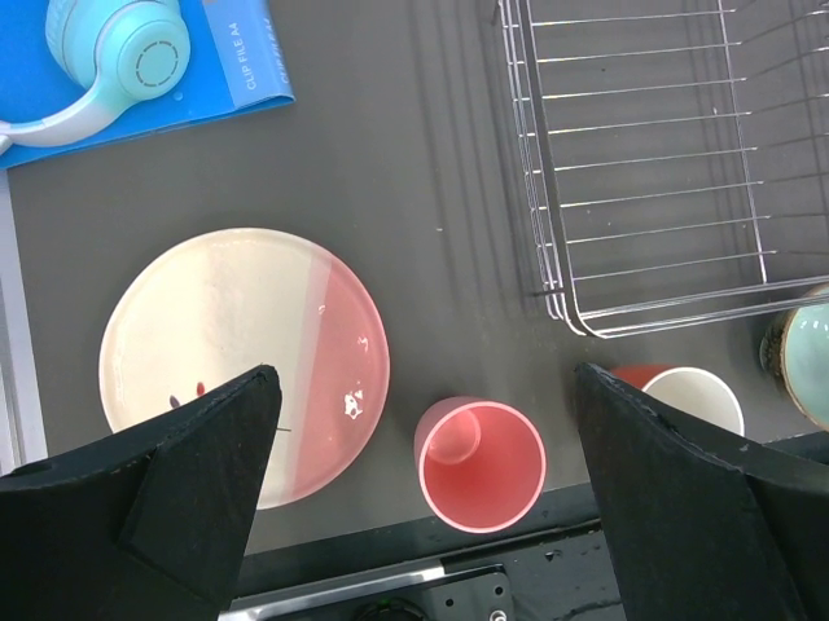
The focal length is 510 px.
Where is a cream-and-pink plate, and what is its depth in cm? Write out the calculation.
Location: (235, 300)
Edges: (127, 291), (376, 423)
Size in the image = √((376 − 127)² + (423 − 291)²) = 282 px
True size ≈ 20.8 cm
Distance from the camera = focal length × true size / size in the image = 510 × 20.8 / 282 = 37.6 cm
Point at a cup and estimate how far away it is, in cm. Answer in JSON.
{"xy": [479, 452], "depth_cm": 39.3}
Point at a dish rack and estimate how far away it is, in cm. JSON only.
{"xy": [671, 119], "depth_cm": 44.1}
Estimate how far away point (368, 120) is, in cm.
40.8
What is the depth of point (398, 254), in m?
0.41
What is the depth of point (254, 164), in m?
0.40
